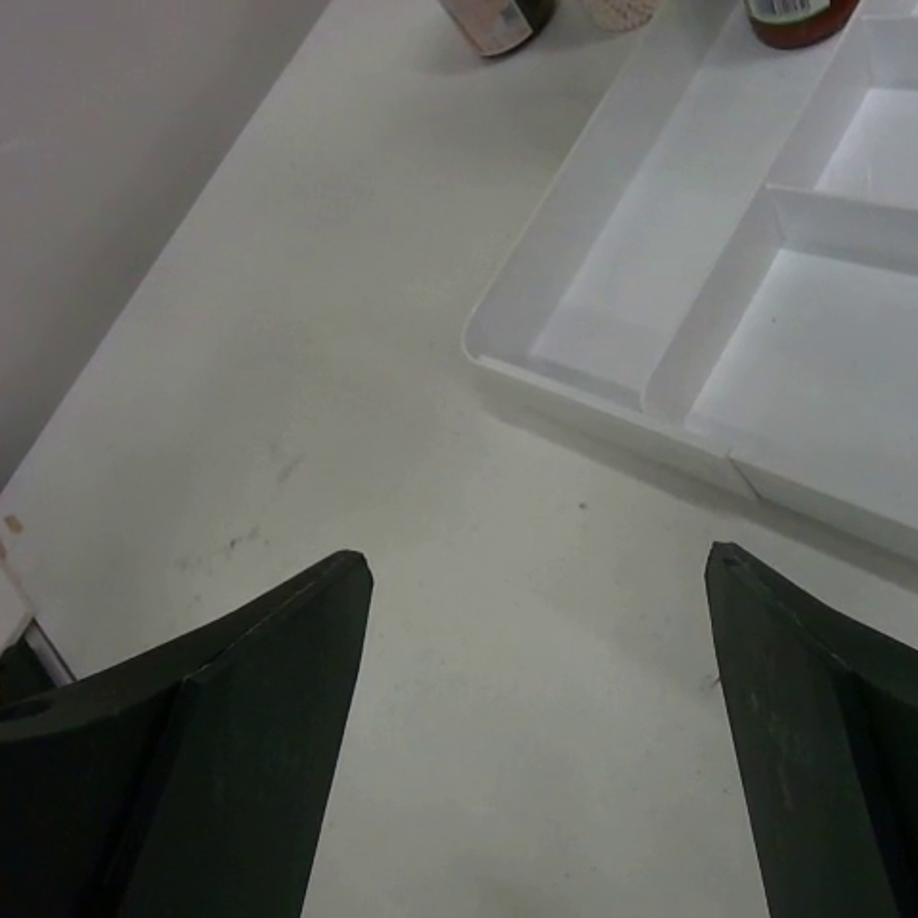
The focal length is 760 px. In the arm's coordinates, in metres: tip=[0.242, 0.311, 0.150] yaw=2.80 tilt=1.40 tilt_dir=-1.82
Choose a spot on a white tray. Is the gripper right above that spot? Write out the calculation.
White tray: at (850, 278)
Where the gripper would land: (734, 686)
Error right in the image ≈ 0.065 m
Error up in the image ≈ 0.142 m
Image right, in the arm's axes = (cos(yaw), sin(yaw)) = (cos(2.80), sin(2.80)) = (-0.942, 0.335)
Image up, in the arm's axes = (-sin(yaw), cos(yaw)) = (-0.335, -0.942)
Move = error right * image right + error up * image up = 0.065 * (-0.942, 0.335) + 0.142 * (-0.335, -0.942) = (-0.109, -0.112) m
Target = tip + move = (0.242, 0.311) + (-0.109, -0.112) = (0.133, 0.199) m
Distance to move = sqrt((-0.109)^2 + (-0.112)^2) = 0.156 m
Lined up (within 0.02 m)? 0.156 >= 0.02, so no
